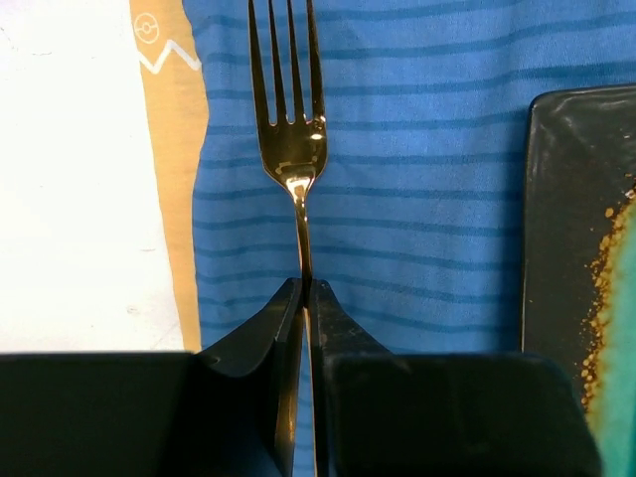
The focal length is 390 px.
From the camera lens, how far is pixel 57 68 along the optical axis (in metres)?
0.174

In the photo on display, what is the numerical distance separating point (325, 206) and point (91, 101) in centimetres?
11.8

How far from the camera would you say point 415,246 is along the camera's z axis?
0.137m

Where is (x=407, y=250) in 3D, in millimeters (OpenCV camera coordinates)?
(31, 2, 138)

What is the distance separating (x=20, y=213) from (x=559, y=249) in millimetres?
245

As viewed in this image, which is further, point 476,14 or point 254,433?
point 476,14

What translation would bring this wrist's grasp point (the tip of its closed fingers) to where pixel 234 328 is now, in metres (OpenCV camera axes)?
(-0.031, 0.020, 0.017)

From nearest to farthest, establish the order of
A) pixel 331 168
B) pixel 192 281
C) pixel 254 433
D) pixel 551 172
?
pixel 254 433, pixel 551 172, pixel 331 168, pixel 192 281

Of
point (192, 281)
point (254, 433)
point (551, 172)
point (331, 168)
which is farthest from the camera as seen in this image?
point (192, 281)

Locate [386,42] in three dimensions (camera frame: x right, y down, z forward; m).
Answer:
(0.021, -0.064, 0.122)

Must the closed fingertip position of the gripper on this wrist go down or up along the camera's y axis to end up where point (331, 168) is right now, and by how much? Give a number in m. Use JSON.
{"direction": "up", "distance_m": 0.043}

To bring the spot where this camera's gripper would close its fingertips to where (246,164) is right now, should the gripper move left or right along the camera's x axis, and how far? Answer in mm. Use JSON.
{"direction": "left", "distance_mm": 21}

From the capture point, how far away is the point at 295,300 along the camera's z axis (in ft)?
0.407

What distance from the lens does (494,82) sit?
115 millimetres

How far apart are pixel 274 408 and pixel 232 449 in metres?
0.034

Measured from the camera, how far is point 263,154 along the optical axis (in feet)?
0.422

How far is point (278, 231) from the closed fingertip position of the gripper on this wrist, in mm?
24

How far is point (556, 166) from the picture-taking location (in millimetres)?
105

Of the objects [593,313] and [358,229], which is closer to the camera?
[593,313]

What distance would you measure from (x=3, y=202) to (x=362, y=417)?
244mm

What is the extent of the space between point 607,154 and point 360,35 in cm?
7.9

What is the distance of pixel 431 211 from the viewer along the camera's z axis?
0.132 meters

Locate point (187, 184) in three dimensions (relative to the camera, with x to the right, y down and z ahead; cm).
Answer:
(-5.6, -2.5, 16.4)

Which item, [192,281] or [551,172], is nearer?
[551,172]

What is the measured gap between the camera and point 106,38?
0.533 ft

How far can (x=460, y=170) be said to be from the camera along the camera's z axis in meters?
0.125

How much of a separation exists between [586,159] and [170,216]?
154 mm
